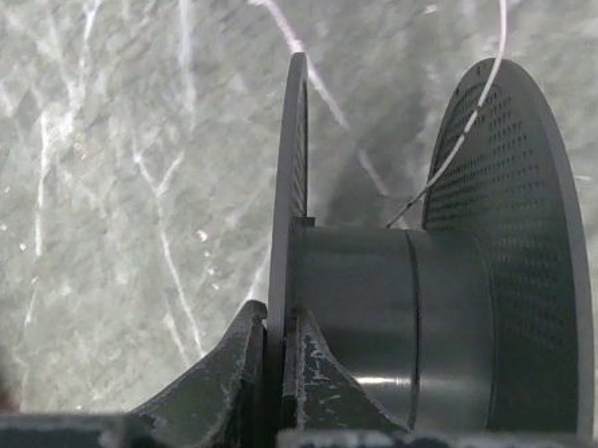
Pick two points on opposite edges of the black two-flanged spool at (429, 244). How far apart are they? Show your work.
Real size ≈ 7.1 cm
Opposite edges: (272, 239), (585, 249)
Size in pixels = √((585 - 272)² + (249 - 239)²) = 313 px
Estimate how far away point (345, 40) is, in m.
0.308
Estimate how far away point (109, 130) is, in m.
0.328
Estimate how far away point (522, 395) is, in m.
0.150
